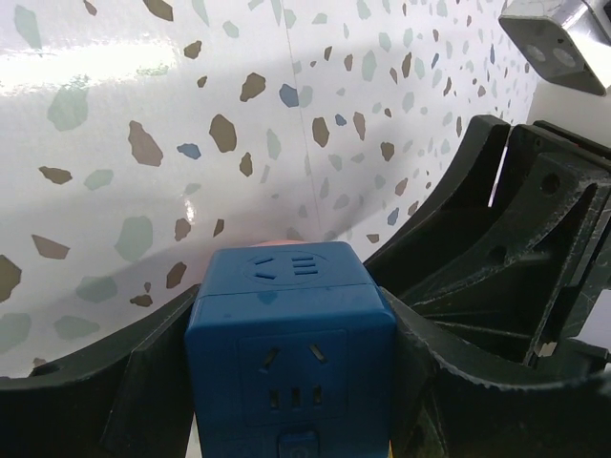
more remote of the surface at (379, 183) and the surface at (300, 113): the surface at (379, 183)
more remote of the surface at (86, 58) and the surface at (322, 339): the surface at (86, 58)
more remote of the surface at (455, 192) and the surface at (59, 258): the surface at (455, 192)
